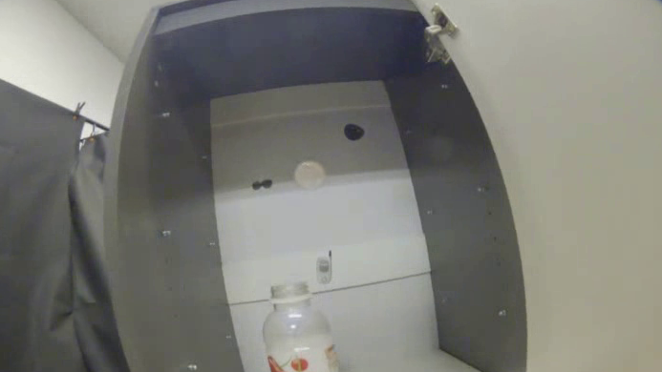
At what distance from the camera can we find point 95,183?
865mm

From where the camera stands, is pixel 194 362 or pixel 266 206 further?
pixel 266 206

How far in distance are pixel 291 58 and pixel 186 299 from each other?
0.445m

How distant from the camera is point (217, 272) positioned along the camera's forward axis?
444 mm

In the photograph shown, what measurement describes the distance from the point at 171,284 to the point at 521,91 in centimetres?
39.5

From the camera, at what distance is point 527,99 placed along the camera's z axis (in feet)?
0.692

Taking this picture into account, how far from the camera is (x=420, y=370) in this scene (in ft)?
1.224

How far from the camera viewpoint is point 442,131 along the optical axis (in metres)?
0.406

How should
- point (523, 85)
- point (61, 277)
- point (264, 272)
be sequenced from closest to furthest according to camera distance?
1. point (523, 85)
2. point (264, 272)
3. point (61, 277)

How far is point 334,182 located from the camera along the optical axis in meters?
0.550

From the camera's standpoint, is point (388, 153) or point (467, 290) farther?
point (388, 153)

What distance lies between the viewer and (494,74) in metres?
0.245

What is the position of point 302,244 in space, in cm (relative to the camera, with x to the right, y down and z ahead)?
(-4.9, 11.3, 51.0)

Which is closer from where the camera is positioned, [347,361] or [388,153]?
[347,361]

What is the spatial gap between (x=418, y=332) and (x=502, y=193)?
346mm

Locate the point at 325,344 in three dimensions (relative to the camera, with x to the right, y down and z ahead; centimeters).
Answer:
(-0.4, 15.7, 23.4)

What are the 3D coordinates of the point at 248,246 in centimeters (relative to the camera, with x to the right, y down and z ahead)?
(-14.2, 11.6, 50.2)

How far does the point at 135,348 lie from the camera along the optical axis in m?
0.166

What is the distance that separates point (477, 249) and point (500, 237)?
0.057 metres

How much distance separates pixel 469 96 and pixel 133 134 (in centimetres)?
35.8

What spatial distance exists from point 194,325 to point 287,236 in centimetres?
24.8

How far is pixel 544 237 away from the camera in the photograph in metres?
0.206

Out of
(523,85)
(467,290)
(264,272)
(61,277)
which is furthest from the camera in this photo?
(61,277)
